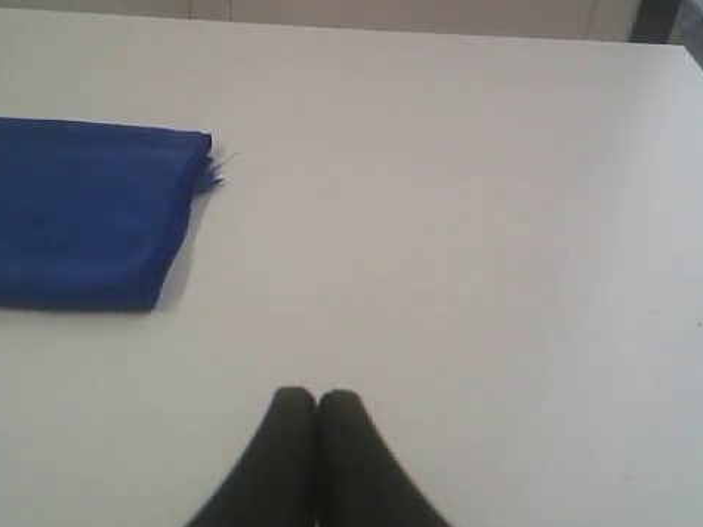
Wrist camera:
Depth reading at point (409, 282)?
~15.7 inches
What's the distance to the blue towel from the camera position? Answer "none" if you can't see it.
~16.3 inches
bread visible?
No
